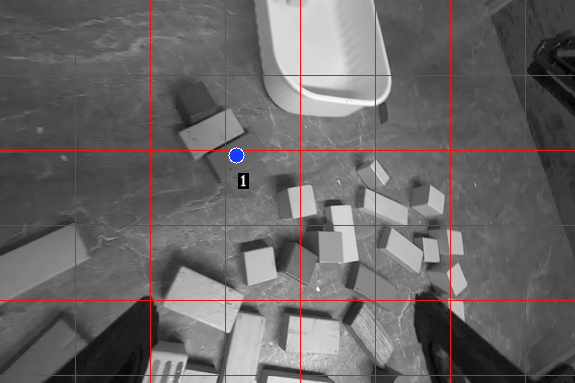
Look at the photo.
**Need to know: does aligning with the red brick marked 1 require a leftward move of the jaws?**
yes

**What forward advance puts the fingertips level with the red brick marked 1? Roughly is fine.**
approx. 18 cm

